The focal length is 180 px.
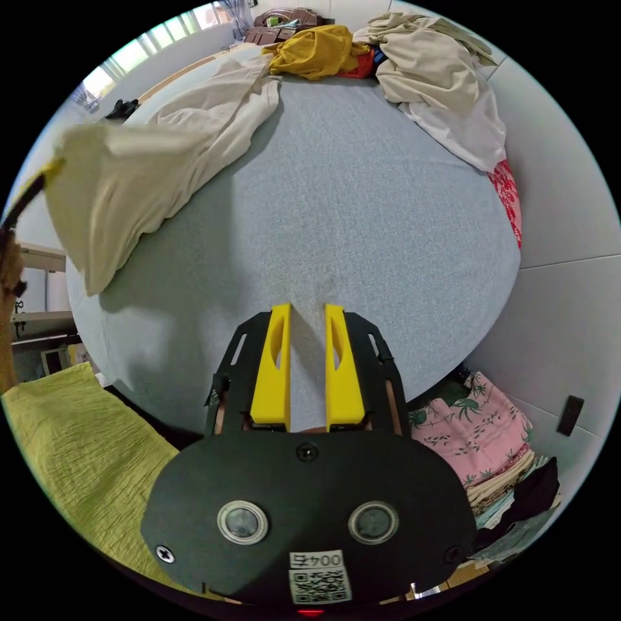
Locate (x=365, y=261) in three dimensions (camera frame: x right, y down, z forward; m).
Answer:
(0.059, -0.060, 0.190)

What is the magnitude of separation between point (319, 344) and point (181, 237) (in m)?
0.225

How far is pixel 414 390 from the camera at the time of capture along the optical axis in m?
0.196

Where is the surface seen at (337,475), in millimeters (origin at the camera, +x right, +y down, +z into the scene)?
(7, 45, 39)

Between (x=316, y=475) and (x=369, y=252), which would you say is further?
(x=369, y=252)

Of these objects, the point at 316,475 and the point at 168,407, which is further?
the point at 168,407

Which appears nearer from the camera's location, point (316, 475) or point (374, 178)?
point (316, 475)

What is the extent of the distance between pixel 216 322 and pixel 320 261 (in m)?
0.138

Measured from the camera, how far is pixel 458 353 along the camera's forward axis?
193mm

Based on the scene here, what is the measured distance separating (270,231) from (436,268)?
206mm

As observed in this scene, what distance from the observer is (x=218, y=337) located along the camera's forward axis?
0.636 feet

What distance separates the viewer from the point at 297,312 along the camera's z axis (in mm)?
193

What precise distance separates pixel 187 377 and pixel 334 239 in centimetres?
25.2

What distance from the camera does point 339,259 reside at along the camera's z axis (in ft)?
0.624

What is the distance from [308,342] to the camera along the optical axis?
7.63 inches

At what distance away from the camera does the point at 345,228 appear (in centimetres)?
18.9

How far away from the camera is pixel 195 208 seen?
0.612ft

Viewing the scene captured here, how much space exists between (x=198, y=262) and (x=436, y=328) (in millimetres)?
303

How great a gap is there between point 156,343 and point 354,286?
273mm

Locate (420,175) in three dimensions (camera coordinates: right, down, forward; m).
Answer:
(0.155, -0.201, 0.185)

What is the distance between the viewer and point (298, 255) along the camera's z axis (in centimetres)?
19.0
